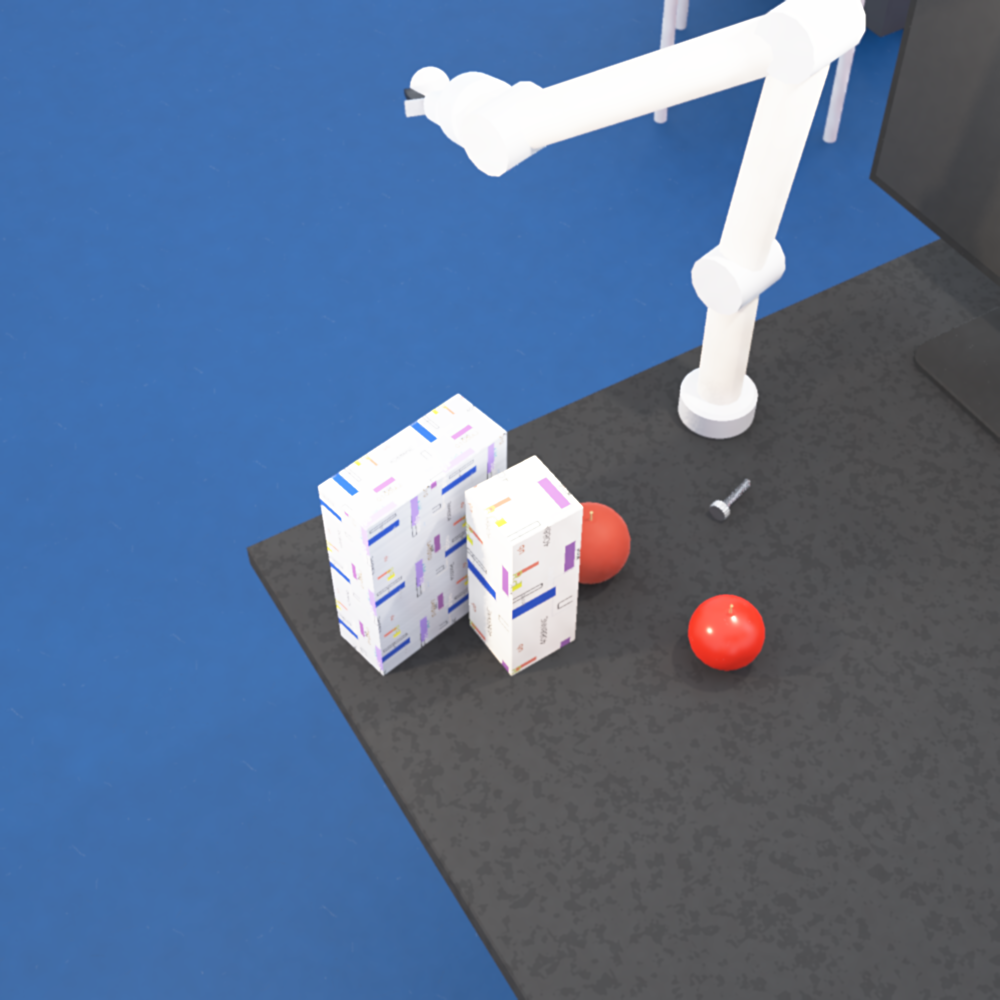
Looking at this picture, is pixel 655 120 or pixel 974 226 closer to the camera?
pixel 974 226

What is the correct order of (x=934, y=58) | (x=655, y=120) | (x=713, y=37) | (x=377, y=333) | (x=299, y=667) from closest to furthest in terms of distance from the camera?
(x=713, y=37) → (x=934, y=58) → (x=299, y=667) → (x=377, y=333) → (x=655, y=120)

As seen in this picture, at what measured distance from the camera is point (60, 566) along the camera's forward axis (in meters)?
2.54

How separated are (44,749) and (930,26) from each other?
1.66 m

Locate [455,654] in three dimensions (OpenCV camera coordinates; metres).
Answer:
(-0.041, 0.141, 1.351)

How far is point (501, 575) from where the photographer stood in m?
1.24

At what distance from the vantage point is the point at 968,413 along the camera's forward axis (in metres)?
1.53

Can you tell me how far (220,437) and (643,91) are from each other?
5.418 feet

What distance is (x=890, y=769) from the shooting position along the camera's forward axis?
1273mm

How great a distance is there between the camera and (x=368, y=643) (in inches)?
51.92

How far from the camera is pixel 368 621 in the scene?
1287 mm

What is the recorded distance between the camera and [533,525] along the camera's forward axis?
120.0 cm

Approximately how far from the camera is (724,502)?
1.45 metres

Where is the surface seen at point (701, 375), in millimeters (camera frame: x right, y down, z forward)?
(203, -126, 1490)

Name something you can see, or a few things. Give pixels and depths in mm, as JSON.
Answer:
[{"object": "box", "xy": [523, 563], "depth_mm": 1216}]

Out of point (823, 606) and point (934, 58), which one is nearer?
point (823, 606)

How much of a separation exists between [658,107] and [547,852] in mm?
628

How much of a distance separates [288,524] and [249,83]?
1.33m
